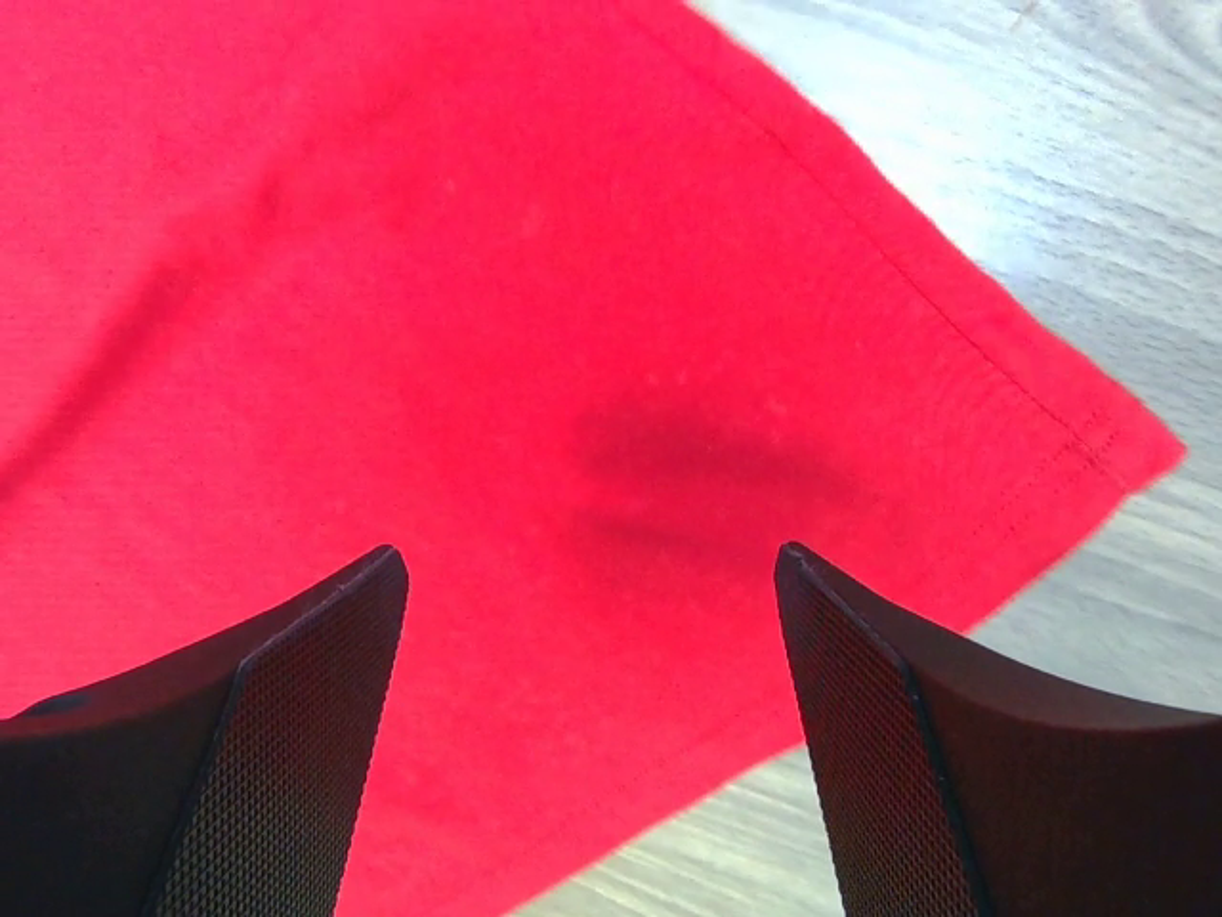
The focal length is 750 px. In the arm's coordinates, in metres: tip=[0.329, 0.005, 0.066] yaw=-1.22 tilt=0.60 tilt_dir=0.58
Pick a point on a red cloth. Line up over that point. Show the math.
Red cloth: pixel (524, 295)
Spot straight below the gripper: (624, 477)
Error right in the picture ≈ -0.025 m
Error up in the picture ≈ 0.048 m
Picture right, in the arm's axes = (cos(yaw), sin(yaw)) = (cos(-1.22), sin(-1.22)) = (0.344, -0.939)
Picture up, in the arm's axes = (-sin(yaw), cos(yaw)) = (0.939, 0.344)
Move = error right × picture right + error up × picture up = -0.025 × (0.344, -0.939) + 0.048 × (0.939, 0.344) = (0.036, 0.040) m
Target = tip + move = (0.329, 0.005) + (0.036, 0.040) = (0.365, 0.045) m
Distance to move = √(0.036² + 0.040²) = 0.054 m
Lined up before moving (within 0.02 m)? 0.054 ≥ 0.02, so no
